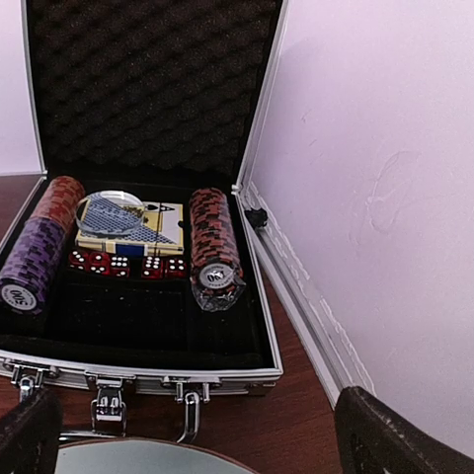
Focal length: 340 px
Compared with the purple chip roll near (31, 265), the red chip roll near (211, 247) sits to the right in the photo.
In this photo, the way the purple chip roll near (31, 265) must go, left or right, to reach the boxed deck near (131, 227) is right.
